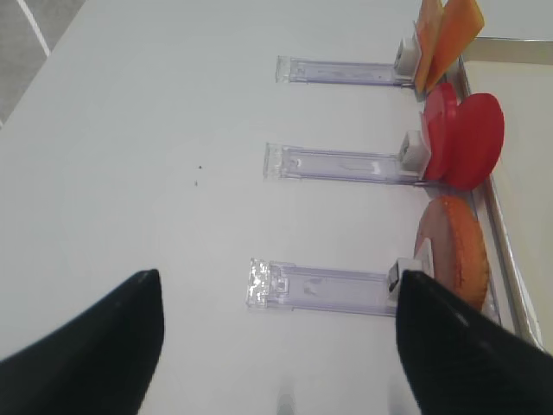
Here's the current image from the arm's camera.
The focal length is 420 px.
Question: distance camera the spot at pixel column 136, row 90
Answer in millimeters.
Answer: ~474 millimeters

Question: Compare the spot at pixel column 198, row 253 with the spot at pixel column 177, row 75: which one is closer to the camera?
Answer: the spot at pixel column 198, row 253

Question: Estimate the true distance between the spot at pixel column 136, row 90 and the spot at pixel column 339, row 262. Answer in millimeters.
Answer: ~297 millimeters

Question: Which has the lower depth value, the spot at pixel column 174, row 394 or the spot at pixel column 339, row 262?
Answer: the spot at pixel column 174, row 394

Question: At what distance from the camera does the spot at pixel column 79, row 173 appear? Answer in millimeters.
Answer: ~405 millimeters

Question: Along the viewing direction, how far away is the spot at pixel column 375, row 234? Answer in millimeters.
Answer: ~360 millimeters

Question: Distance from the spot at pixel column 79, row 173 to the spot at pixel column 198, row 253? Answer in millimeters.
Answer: ~150 millimeters

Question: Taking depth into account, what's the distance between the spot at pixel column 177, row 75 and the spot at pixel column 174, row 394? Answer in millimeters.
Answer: ~337 millimeters

